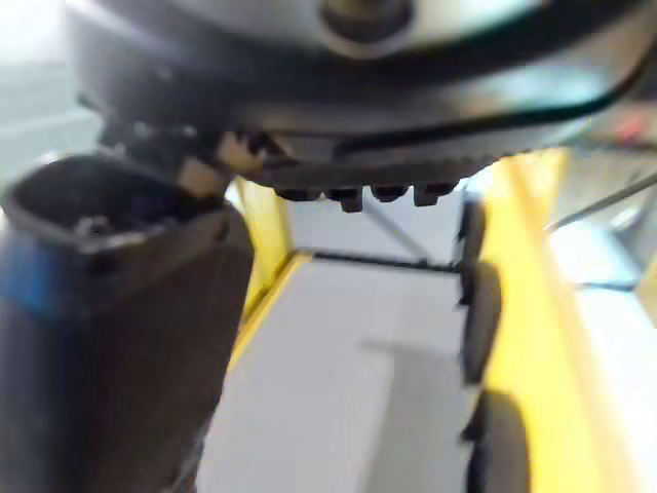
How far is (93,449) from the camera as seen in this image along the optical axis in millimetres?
52

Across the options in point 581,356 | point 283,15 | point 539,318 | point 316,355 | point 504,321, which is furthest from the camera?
point 316,355

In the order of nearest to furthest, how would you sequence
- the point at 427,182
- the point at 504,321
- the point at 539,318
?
1. the point at 427,182
2. the point at 539,318
3. the point at 504,321

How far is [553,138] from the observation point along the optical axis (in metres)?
0.06

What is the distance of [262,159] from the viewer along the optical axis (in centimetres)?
6.1

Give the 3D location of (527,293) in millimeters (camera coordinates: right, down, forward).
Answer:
(159, 33, 260)

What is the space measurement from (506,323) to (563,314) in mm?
126

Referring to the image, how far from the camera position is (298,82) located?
0.05 m

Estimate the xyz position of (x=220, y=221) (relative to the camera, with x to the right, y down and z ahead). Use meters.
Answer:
(-0.024, -0.007, 0.065)

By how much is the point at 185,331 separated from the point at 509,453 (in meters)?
0.28

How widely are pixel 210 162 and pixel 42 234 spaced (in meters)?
0.03

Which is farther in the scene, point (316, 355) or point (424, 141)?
point (316, 355)

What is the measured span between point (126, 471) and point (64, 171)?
0.191 ft

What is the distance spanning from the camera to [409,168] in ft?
0.22

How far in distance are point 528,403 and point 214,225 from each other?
0.910ft

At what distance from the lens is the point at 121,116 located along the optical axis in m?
0.05

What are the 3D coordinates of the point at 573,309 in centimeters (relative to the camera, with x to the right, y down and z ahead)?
(14.1, 3.4, 18.6)

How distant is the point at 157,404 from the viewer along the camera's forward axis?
0.205ft

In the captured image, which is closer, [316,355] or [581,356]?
[581,356]

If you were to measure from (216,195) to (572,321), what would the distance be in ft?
0.69

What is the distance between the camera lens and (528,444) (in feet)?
0.77

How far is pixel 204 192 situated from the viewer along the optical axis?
63 millimetres

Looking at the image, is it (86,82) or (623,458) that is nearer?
(86,82)
